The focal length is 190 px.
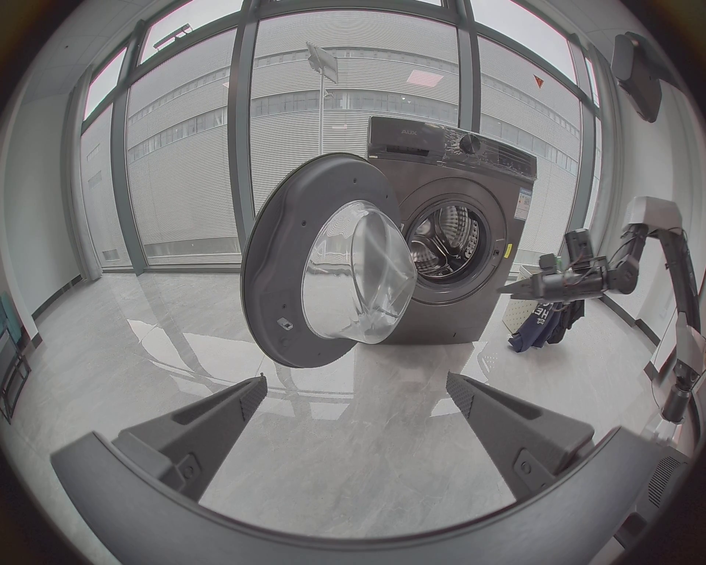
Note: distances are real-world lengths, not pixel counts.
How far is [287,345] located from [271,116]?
1.42 metres

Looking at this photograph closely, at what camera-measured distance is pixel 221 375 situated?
0.63 metres

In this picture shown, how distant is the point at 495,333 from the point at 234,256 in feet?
6.19

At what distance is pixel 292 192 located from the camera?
22.9cm

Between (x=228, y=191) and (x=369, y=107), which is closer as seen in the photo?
(x=369, y=107)

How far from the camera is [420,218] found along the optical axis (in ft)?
1.81

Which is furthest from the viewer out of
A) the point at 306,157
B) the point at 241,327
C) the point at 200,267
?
the point at 200,267

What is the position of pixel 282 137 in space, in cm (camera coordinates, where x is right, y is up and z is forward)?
(-45.7, 94.6, 101.7)

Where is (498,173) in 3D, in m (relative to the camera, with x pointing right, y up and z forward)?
(0.450, 0.339, 0.454)

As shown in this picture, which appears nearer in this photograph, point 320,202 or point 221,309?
point 320,202

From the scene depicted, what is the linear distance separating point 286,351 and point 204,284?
1.37 metres

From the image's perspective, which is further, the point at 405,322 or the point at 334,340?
the point at 405,322

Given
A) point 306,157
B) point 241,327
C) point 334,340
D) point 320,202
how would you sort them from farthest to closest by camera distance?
point 306,157, point 241,327, point 334,340, point 320,202

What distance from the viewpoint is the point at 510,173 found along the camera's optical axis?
1.465 feet

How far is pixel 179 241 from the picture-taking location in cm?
131.9

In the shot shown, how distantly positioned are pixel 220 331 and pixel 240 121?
126.5cm

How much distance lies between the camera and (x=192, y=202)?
117.2 cm

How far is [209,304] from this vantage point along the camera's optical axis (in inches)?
40.45

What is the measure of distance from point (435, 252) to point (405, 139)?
39.3 centimetres

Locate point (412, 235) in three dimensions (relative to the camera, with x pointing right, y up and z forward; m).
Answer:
(0.187, 0.148, 0.578)

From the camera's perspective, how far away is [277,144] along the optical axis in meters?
1.04

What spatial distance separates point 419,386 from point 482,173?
755 millimetres

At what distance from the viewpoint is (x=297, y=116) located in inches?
37.68
